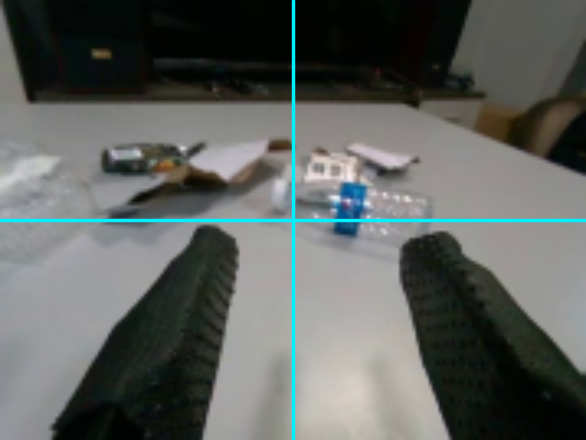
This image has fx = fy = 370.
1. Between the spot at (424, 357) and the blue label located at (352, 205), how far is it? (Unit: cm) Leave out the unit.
25.8
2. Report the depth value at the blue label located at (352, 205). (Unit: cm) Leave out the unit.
34.1
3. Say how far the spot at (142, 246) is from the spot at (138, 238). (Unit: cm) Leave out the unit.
1.2
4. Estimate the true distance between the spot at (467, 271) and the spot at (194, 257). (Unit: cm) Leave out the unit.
5.7
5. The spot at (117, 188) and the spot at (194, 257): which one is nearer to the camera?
spot at (194, 257)
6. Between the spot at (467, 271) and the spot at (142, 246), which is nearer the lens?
spot at (467, 271)
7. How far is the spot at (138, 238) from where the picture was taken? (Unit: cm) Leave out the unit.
32.5
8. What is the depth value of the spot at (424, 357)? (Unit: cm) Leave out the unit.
8.8
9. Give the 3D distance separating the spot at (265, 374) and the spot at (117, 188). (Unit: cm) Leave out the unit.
28.1
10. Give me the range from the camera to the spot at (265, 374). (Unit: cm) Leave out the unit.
21.8
